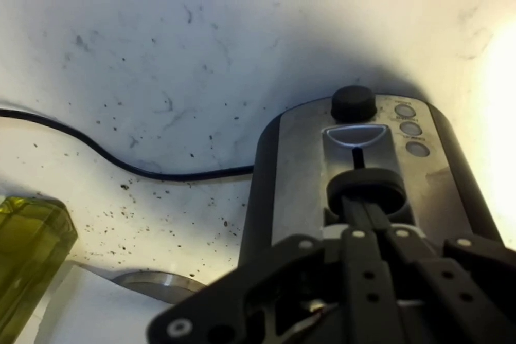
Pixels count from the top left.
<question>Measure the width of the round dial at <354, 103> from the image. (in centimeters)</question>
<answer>roughly 2.7 cm</answer>
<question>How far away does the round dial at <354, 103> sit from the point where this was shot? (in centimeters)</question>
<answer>Approximately 23.2 cm.</answer>
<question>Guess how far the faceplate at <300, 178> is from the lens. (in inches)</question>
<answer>The depth is 8.2 in.</answer>
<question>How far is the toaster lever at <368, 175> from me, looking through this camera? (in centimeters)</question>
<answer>The toaster lever at <368, 175> sits about 18.1 cm away.</answer>
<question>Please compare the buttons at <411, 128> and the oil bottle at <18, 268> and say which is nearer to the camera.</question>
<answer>The buttons is nearer.</answer>
